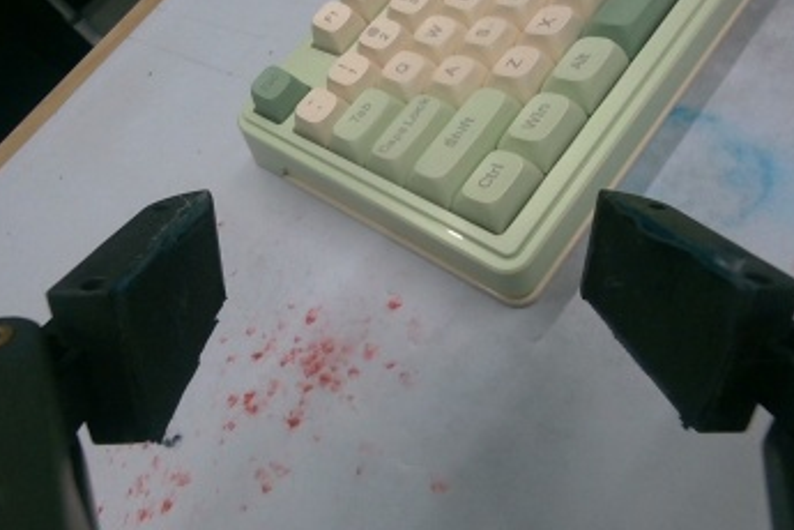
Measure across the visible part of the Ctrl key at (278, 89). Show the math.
Real span ~ 2.0 cm
Opposite edges: (259, 114), (290, 74)
Apparent span = sqrt((290 - 259)**2 + (114 - 74)**2) = 51 px
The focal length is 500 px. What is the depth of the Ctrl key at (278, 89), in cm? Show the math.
Distance from the camera = focal length * real span / apparent span = 500 * 2.0 / 51 = 19.6 cm
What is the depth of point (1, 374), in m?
0.06
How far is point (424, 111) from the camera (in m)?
0.16
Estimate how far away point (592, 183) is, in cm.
14.3
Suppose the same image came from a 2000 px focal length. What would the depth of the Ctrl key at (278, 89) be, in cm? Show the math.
Distance from the camera = focal length * real span / apparent span = 2000 * 2.0 / 51 = 78.4 cm
